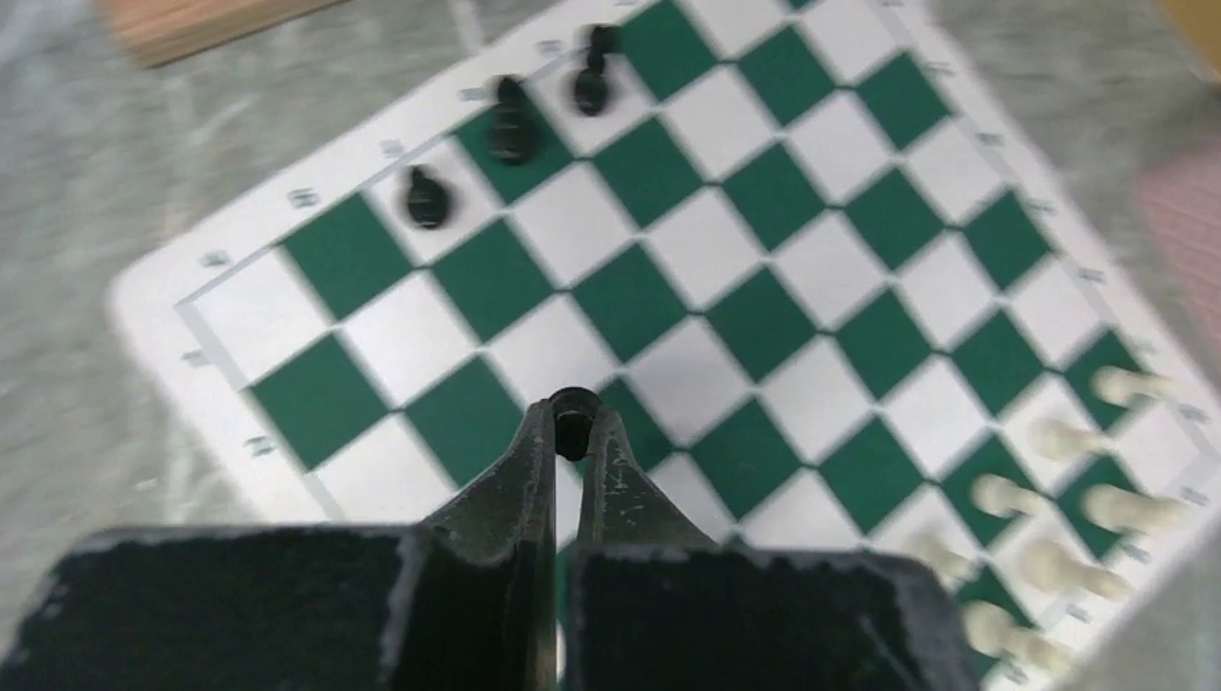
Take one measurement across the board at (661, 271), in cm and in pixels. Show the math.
True span ≈ 39.5 cm
Opposite edges: (238, 199), (1191, 363)
Apparent span = sqrt((1191 - 238)^2 + (363 - 199)^2) = 967 px
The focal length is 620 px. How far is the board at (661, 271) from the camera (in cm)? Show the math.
Depth = focal length * true span / apparent span = 620 * 39.5 / 967 = 25.3 cm
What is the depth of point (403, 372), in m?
0.223
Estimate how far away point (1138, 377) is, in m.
0.262
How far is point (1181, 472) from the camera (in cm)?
26.3
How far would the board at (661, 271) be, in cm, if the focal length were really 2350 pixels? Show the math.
Depth = focal length * true span / apparent span = 2350 * 39.5 / 967 = 96.0 cm
